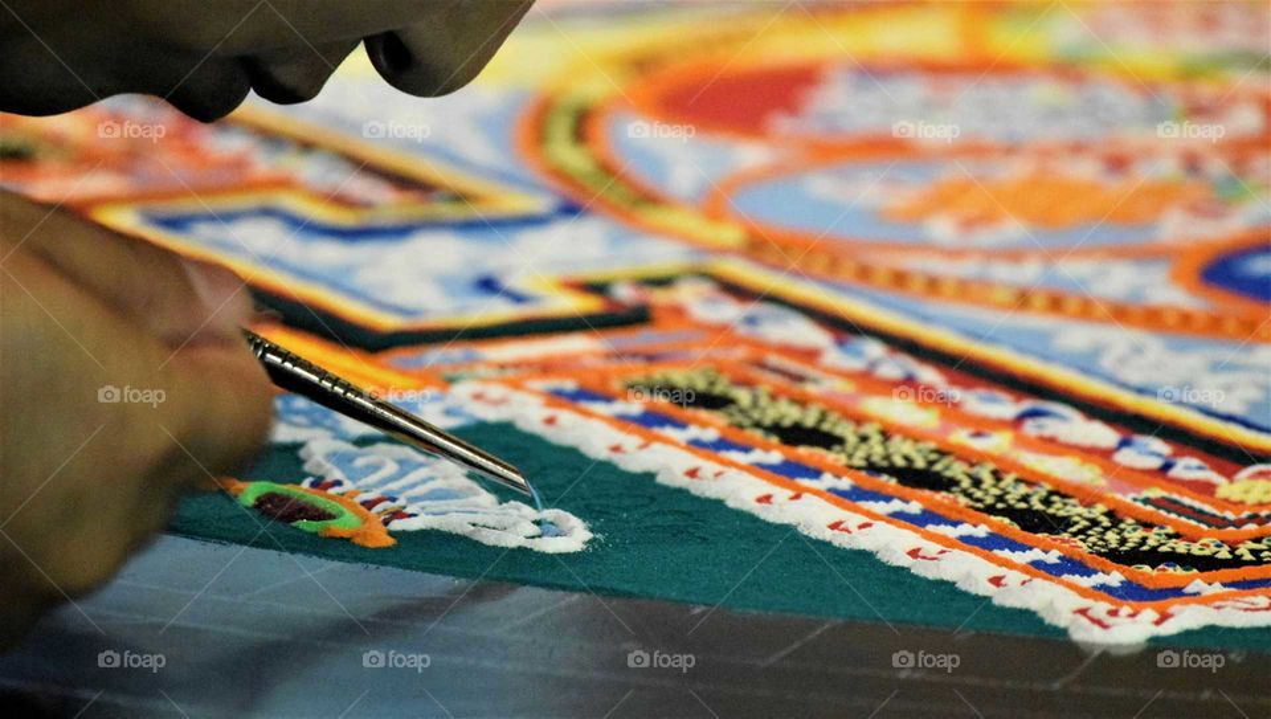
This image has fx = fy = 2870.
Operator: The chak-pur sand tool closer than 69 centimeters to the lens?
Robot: Yes
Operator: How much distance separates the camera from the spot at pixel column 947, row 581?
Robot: 46.1 centimeters.
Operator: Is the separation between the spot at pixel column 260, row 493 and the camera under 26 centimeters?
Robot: No
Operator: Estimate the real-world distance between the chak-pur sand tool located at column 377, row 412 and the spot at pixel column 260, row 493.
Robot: About 2.9 centimeters, straight-line.
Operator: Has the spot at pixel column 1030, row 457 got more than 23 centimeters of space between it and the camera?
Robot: Yes
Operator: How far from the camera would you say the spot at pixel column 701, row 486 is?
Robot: 50.0 centimeters from the camera.
